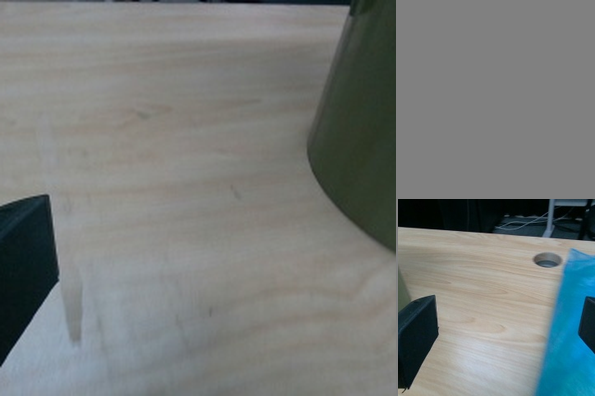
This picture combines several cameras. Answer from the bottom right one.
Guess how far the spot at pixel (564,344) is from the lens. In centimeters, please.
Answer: 19.2 centimeters
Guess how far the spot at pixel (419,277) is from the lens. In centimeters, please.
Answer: 31.4 centimeters
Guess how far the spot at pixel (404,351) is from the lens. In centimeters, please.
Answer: 6.4 centimeters
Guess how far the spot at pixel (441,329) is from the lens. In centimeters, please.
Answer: 22.5 centimeters
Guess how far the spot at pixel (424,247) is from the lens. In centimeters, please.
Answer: 40.2 centimeters
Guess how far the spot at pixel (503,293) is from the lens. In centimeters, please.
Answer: 26.4 centimeters
